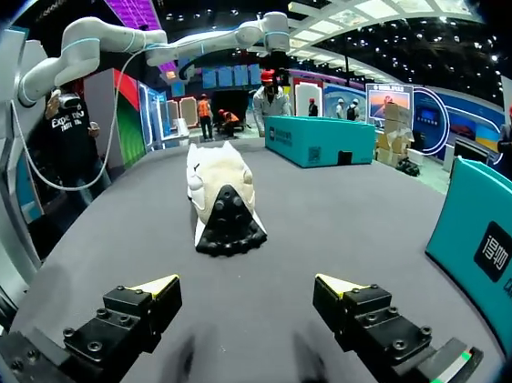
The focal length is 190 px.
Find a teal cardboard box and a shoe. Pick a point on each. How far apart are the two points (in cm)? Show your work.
Teal cardboard box: pixel (312, 141), depth: about 49.2 cm
Shoe: pixel (230, 229), depth: about 21.5 cm
Gap in the image plane: about 29.2 cm
Depth gap = 49.2 - 21.5 = 27.7 cm
Straight-line distance = sqrt(gap in the image plane^2 + depth gap^2) = sqrt(29.2^2 + 27.7^2) = 40.2 cm
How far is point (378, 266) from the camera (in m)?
0.187
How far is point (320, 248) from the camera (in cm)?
22.8
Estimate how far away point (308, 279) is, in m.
0.186
